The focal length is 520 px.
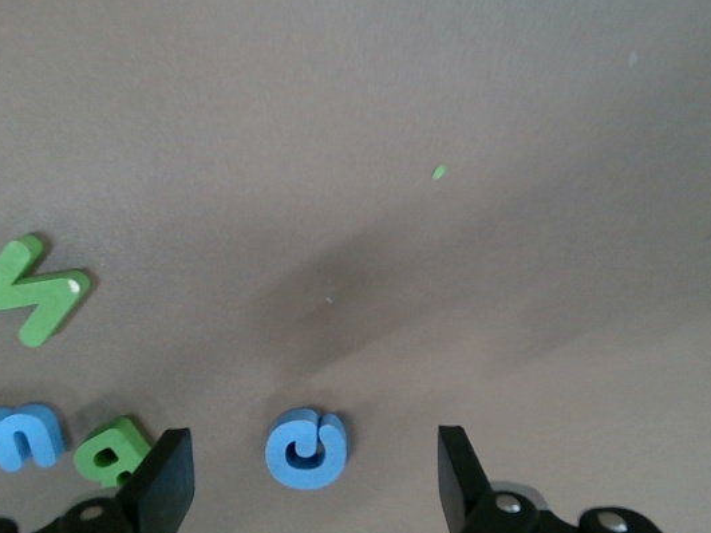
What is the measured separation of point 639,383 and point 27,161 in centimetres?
24.0

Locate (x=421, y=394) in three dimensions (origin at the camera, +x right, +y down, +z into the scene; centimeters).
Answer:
(2.5, 4.9, 20.2)

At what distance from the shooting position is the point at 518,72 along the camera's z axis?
0.17 m

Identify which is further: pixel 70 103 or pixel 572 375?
pixel 572 375

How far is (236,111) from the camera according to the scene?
172mm

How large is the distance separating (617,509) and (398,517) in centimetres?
13.1

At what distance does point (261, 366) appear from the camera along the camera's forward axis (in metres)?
0.20

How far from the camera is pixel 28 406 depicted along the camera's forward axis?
0.650ft

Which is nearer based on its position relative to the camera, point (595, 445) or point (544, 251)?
point (544, 251)

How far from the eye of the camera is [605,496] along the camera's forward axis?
0.22 meters

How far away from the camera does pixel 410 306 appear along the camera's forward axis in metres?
0.19

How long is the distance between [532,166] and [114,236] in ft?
0.49

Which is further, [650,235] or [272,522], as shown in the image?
[272,522]

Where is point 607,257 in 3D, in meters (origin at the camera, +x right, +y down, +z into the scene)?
(0.091, -0.003, 0.189)

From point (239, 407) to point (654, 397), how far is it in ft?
0.53

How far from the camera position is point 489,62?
16.9cm

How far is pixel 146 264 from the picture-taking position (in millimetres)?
186

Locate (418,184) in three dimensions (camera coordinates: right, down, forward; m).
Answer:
(0.022, -0.029, 0.180)

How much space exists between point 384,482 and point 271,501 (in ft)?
0.16

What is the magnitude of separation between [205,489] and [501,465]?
0.12m

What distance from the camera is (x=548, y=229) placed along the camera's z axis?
0.18 m
